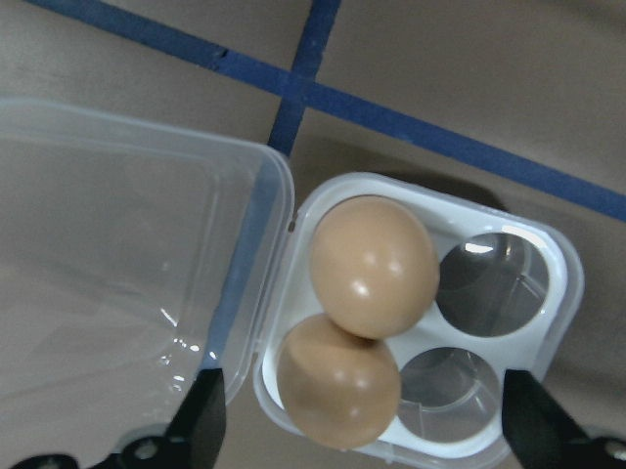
width of the brown egg at pixel (337, 376) - 4 cm
the brown egg at pixel (337, 376) depth (from camera) - 14 cm
the egg tray at pixel (446, 424) range from camera - 18 cm
